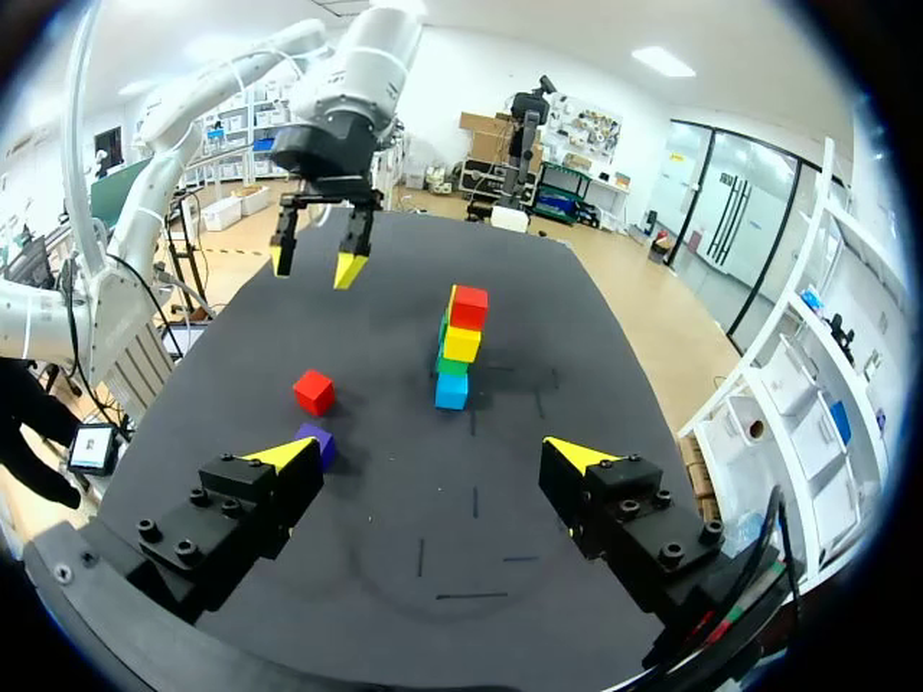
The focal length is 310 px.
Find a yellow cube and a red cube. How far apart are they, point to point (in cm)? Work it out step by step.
Yellow cube: at (463, 342), depth ≈ 28.8 cm
Red cube: at (315, 388), depth ≈ 27.8 cm
Offset in the image plane ≈ 15.2 cm
Depth offset = 28.8 - 27.8 = 1.0 cm
Distance = sqrt(offset in the image plane^2 + depth offset^2) = sqrt(15.2^2 + 1.0^2) = 15.2 cm
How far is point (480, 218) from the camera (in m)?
2.970
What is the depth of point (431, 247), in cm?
62.4
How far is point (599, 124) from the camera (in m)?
3.265
